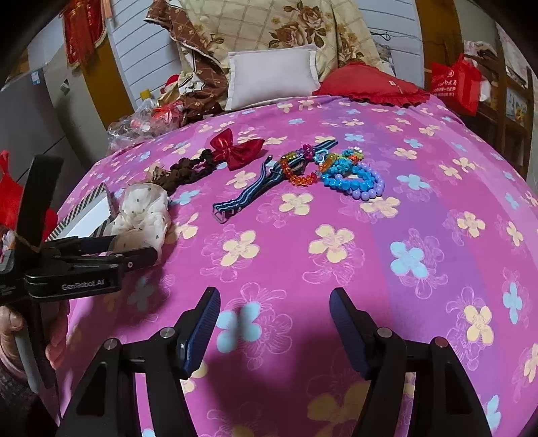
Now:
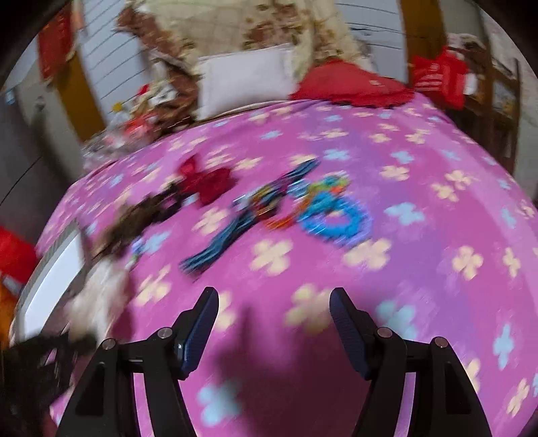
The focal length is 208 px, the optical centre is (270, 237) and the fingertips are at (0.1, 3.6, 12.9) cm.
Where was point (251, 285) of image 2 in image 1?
[278, 224]
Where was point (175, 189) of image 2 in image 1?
[205, 159]
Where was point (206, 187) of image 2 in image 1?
[235, 156]
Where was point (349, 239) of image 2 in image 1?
[364, 192]
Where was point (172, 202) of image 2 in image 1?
[202, 168]
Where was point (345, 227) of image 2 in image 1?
[361, 184]
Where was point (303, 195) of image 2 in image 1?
[325, 160]
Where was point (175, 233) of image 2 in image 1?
[205, 191]
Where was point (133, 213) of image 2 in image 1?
[166, 174]
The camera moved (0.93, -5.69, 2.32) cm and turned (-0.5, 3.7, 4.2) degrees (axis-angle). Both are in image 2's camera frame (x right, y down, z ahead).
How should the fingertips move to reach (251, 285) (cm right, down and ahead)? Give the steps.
Same point in image 1: (278, 224)
Lens distortion: small
Corrected for the turn = (278, 224) rotated by (0.5, -3.7, -4.2) degrees = (264, 222)
Parallax in y = 222 - 285 = -63 px
Pixels from centre = 222 - 237 = -15 px
Depth = (focal length * move down - pixels from centre * move ahead) / parallax = (208 * (-5.69) - (-15) * 2.32) / (-63) = (-1183.52 - (-34.8)) / (-63) = -1148.72 / (-63) = 18.2 cm
Right of the camera = (x - centre x) * depth / focal length = (251 - 270) * 18.2 / 208 = -1.7 cm
Down from the camera = (y - centre y) * depth / focal length = (285 - 237) * 18.2 / 208 = 4.2 cm
Offset = (right, down, depth) - fingertips = (-1.7, 4.2, 18.2) - (0.1, 3.6, 12.9) = (-1.8, 0.6, 5.3) cm
Would the fingertips close on that exact spot? no
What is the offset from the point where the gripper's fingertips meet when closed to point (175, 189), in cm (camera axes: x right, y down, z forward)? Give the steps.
Same point in image 1: (205, 159)
Lens distortion: too large to triangulate
Depth by eye: about 28.2 cm
Right of the camera: about -14.3 cm
Down from the camera: about -7.2 cm
Offset = (right, down, depth) - fingertips = (-14.3, -7.2, 28.2) - (0.1, 3.6, 12.9) = (-14.4, -10.8, 15.3) cm
Would the fingertips close on that exact spot? no
